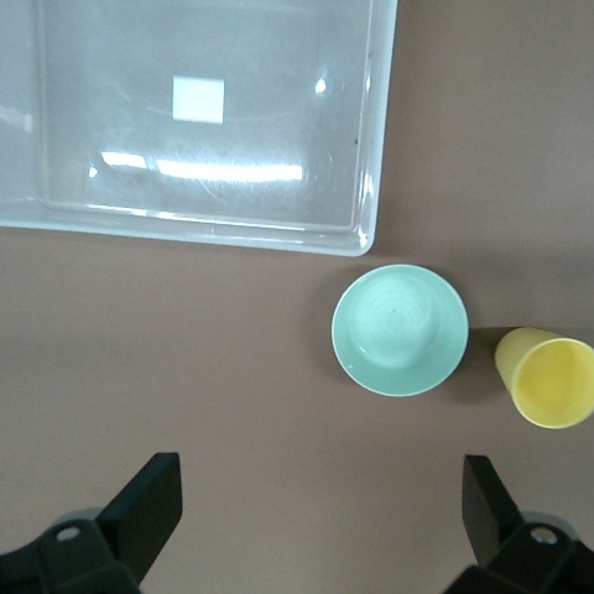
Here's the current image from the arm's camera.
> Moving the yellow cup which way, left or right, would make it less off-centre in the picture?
left
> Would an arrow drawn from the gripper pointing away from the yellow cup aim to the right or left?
left
